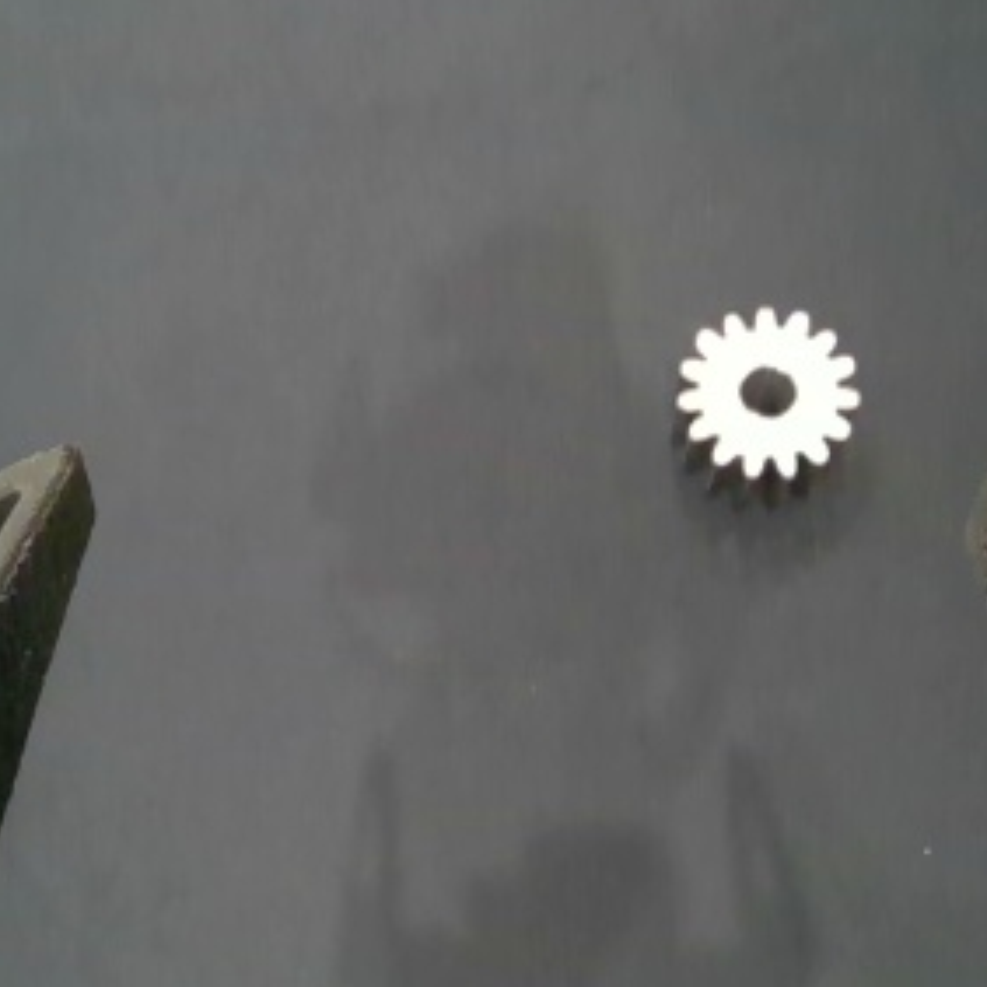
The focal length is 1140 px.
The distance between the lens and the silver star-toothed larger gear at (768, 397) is 33.9 centimetres.
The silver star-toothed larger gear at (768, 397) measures 4.9 centimetres across.
